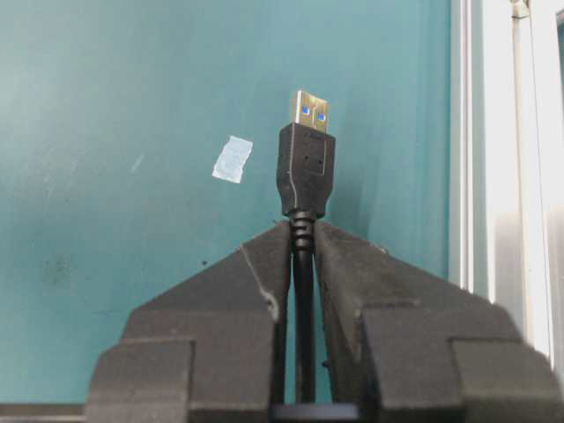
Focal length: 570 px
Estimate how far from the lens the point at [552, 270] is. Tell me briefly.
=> Its depth is about 6.8 inches.
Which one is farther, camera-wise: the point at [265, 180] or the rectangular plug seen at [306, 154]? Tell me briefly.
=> Farther: the point at [265, 180]
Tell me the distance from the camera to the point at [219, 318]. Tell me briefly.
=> Roughly 3.1 inches from the viewpoint.
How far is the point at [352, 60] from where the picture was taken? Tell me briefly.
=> Estimated at 8.3 inches.
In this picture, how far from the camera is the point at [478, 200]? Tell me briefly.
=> It's 7.1 inches away.
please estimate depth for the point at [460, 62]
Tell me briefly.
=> It's 8.0 inches away.
